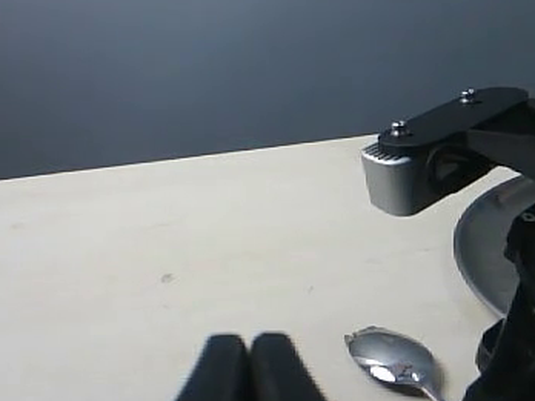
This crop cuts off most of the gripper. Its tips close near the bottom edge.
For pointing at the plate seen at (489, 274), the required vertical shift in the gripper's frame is down.
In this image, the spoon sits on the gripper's right.
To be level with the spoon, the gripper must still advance 25.1 cm.
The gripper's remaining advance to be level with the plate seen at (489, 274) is 32.3 cm.
